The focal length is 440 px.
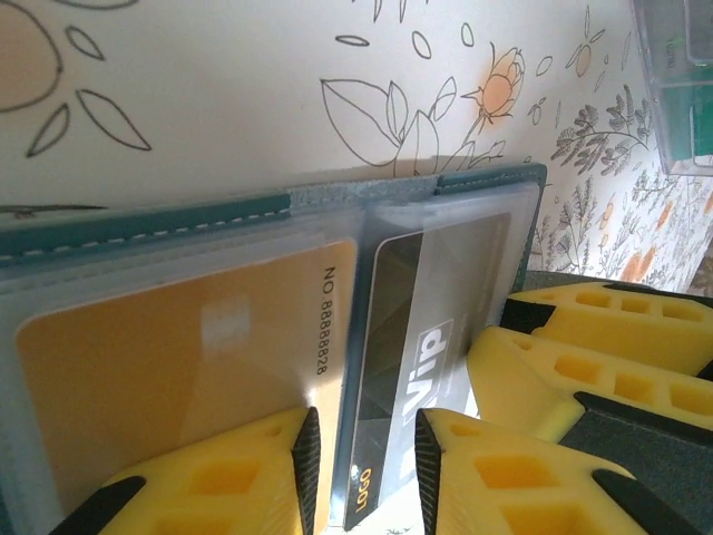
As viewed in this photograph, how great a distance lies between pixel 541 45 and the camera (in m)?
0.12

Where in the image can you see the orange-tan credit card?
[168, 369]

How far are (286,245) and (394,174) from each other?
1.47 inches

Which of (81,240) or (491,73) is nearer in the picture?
(81,240)

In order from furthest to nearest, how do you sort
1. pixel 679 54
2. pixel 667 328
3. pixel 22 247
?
pixel 679 54 > pixel 667 328 > pixel 22 247

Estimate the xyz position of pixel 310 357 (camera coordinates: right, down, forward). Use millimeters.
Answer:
(-10, 17, 84)

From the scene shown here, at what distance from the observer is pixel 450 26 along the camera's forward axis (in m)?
0.09

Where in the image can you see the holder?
(146, 223)

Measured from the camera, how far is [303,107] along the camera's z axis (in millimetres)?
76

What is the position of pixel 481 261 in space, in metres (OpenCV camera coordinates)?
(0.033, -0.002, 0.117)

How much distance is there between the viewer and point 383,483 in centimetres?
12.5

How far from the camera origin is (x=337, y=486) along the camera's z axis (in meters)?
0.11

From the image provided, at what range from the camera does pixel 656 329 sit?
4.87 inches

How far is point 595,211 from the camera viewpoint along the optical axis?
201 mm

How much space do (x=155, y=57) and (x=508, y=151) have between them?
10.0cm

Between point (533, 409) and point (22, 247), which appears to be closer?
point (22, 247)

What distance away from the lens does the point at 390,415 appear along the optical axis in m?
0.11

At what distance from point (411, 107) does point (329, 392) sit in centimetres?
6.4

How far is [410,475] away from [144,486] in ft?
0.31
